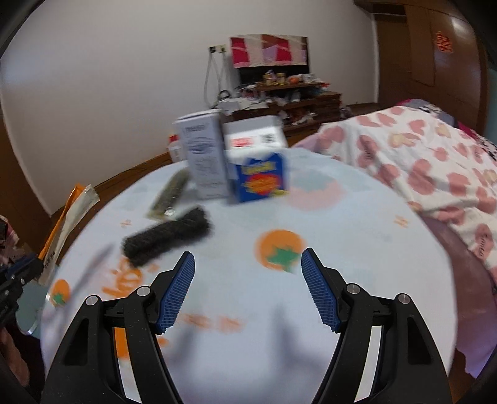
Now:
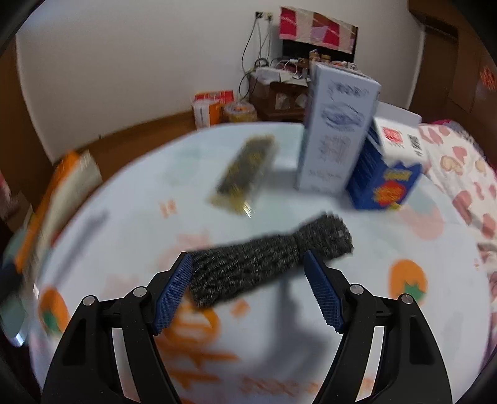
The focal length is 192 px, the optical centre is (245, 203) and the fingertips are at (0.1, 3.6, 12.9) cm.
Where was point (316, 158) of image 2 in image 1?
[199, 176]
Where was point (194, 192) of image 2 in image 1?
[140, 212]
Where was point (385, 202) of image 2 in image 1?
[264, 191]
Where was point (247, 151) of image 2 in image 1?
[171, 181]
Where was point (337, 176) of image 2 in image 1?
[219, 183]
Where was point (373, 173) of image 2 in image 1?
[235, 173]
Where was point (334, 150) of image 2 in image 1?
[207, 167]
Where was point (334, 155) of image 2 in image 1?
[209, 170]
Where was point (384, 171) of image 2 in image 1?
[240, 169]
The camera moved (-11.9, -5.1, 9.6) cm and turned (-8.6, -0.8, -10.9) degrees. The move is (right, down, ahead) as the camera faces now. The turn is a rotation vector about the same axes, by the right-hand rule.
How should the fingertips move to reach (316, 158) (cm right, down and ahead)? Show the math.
In image 1: (199, 176)
Lens distortion: small
Without the rotation = (199, 176) rotated by (8.6, 0.8, 10.9) degrees = (209, 138)
Shift in x = 209 - 316 = -107 px
Pixels from centre = 209 - 245 = -36 px
Depth = (focal length * move right - pixels from centre * move ahead) / shift = (192 * (-11.9) - (-36) * 9.6) / (-107) = (-2284.8 - (-345.6)) / (-107) = -1939.2 / (-107) = 18.1 cm
Right of the camera: about 7.1 cm
Down from the camera: about -4.5 cm
From the fingertips = (right, down, depth) - fingertips = (7.1, -4.5, 18.1) - (0.1, 3.6, 12.9) = (7.0, -8.1, 5.2) cm
Between the fingers? no
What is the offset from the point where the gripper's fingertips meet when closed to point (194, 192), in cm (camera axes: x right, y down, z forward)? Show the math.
In image 1: (140, 212)
Lens distortion: too large to triangulate
Estimated depth: about 19.7 cm
Right of the camera = (x - centre x) * depth / focal length = (194 - 245) * 19.7 / 192 = -5.2 cm
Down from the camera = (y - centre y) * depth / focal length = (192 - 203) * 19.7 / 192 = -1.1 cm
From the fingertips = (right, down, depth) - fingertips = (-5.2, -1.1, 19.7) - (0.1, 3.6, 12.9) = (-5.3, -4.7, 6.8) cm
Between the fingers? no
